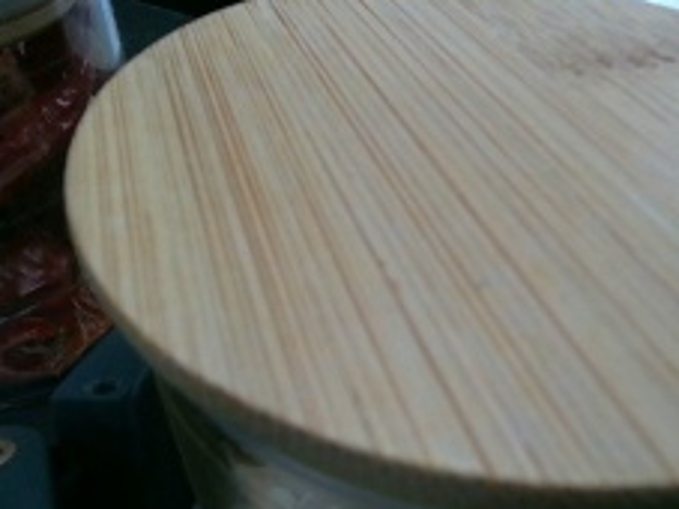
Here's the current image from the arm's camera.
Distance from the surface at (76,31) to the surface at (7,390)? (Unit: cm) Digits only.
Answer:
6.8
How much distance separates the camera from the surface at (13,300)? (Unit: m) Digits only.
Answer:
0.114
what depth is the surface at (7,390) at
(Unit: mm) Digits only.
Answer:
126
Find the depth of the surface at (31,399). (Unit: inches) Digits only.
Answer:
4.8
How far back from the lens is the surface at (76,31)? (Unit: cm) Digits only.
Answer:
10.3
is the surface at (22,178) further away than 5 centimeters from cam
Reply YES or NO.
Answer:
YES
